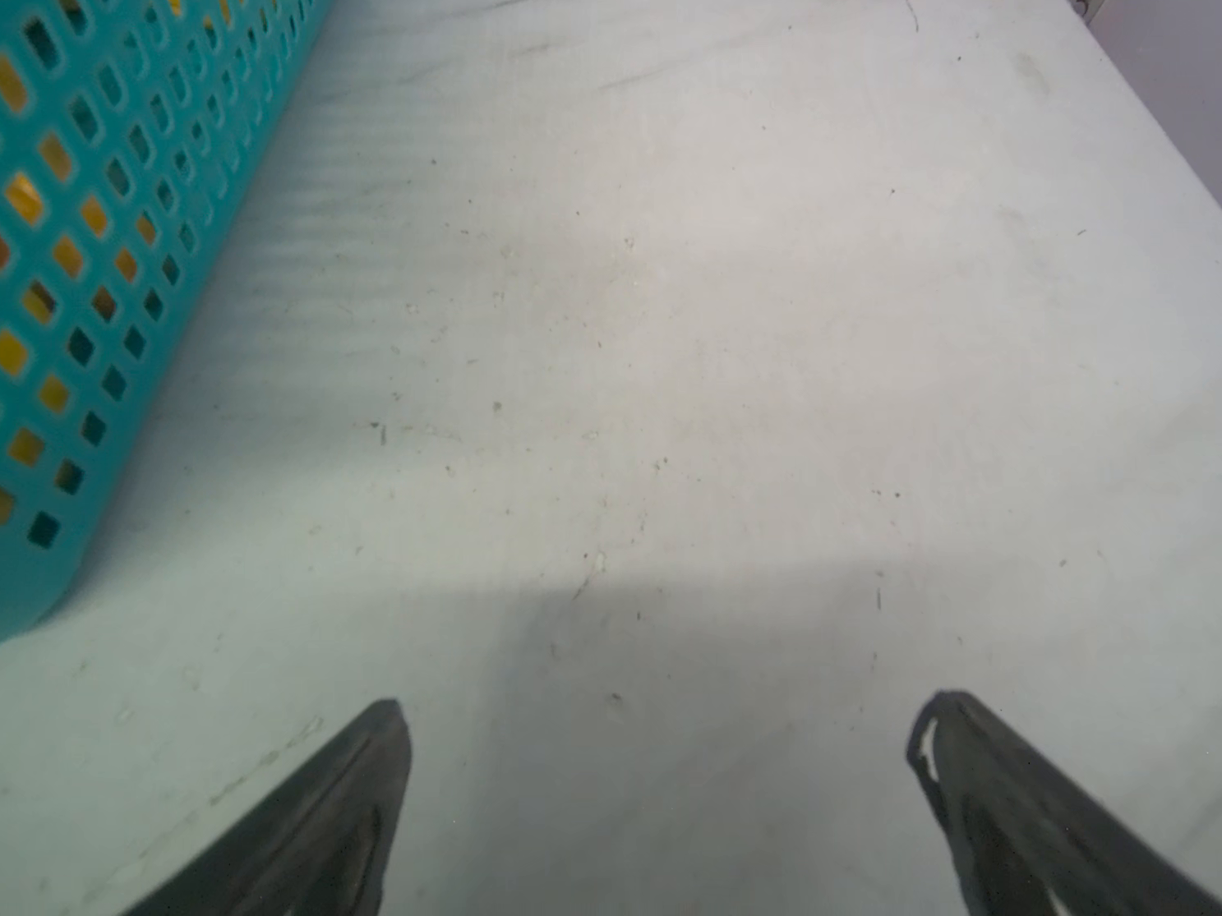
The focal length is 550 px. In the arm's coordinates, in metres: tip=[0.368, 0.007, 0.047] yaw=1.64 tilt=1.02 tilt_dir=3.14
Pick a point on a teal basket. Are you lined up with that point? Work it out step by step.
Teal basket: pixel (16, 273)
Where the gripper would land, going straight down: (651, 740)
Offset right in the image ~ -0.121 m
Offset up in the image ~ 0.063 m
Image right, in the arm's axes = (cos(yaw), sin(yaw)) = (cos(1.64), sin(1.64)) = (-0.069, 0.998)
Image up, in the arm's axes = (-sin(yaw), cos(yaw)) = (-0.998, -0.069)
Move = offset right * image right + offset up * image up = -0.121 * (-0.069, 0.998) + 0.063 * (-0.998, -0.069) = (-0.055, -0.125) m
Goal = tip + move = (0.368, 0.007) + (-0.055, -0.125) = (0.313, -0.118) m
Length of the move = sqrt((-0.055)**2 + (-0.125)**2) = 0.137 m
Lined up (within 0.02 m)? 0.137 >= 0.02, so no
